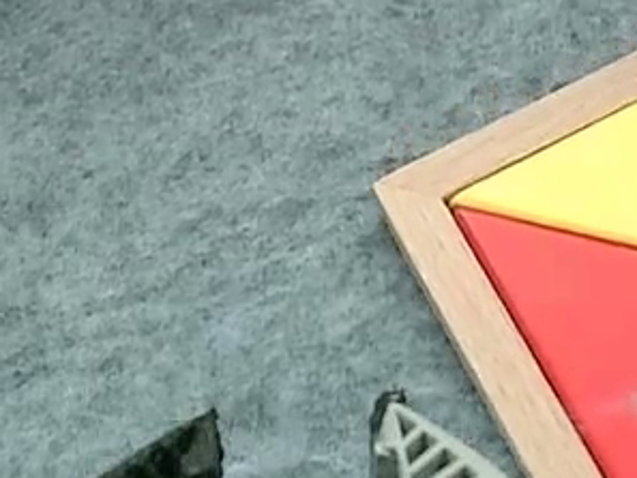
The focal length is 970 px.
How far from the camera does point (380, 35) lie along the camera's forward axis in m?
0.208

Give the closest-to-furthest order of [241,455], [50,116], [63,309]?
[241,455] → [63,309] → [50,116]

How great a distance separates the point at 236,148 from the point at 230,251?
2.4 cm

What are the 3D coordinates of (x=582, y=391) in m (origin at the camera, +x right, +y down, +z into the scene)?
(0.043, 0.025, 0.159)

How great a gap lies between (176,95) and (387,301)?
69 mm

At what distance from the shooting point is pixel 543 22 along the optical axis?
0.660 ft

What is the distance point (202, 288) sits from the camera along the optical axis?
19.1 cm

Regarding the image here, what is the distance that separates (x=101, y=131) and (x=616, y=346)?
117 mm

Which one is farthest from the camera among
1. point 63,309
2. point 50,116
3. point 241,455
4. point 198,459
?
point 50,116

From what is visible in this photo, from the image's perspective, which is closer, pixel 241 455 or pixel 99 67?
pixel 241 455

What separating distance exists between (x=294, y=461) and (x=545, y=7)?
0.344ft

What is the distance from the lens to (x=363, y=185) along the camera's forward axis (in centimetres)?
19.4

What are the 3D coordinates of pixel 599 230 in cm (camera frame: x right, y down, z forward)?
(4.8, -0.1, 17.0)

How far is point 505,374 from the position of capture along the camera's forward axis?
162 mm

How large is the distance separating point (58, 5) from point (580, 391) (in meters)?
0.150

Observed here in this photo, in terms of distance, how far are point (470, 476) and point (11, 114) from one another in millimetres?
151

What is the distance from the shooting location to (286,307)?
7.31 inches

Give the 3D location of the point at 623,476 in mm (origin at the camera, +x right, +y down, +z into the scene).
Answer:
(47, 37, 152)

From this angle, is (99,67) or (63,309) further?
(99,67)

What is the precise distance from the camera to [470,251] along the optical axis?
0.173m

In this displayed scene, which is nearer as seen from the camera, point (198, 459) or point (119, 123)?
point (198, 459)

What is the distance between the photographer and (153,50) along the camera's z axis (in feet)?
0.720

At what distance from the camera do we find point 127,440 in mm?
181
